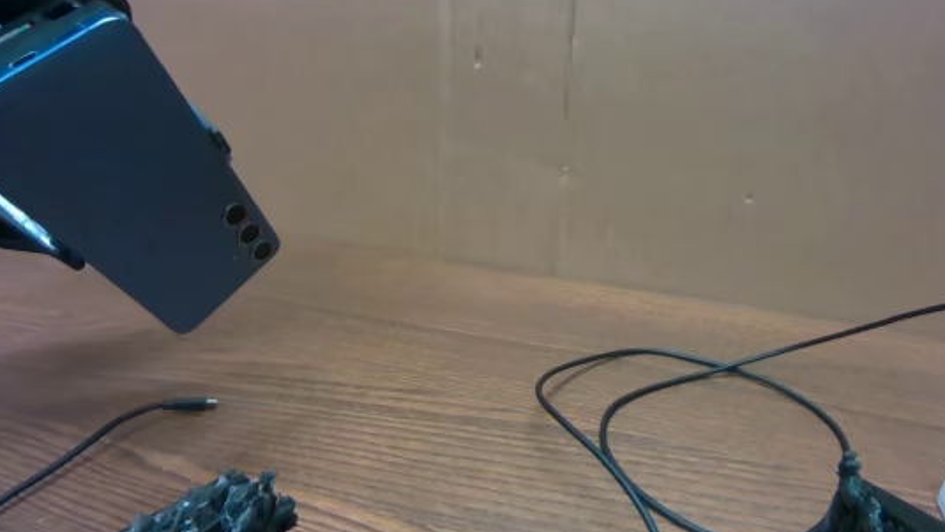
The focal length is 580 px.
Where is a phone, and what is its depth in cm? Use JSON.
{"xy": [117, 179], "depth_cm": 24.2}
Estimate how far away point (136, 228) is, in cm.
26.0
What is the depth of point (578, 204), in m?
0.623
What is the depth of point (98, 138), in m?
0.228
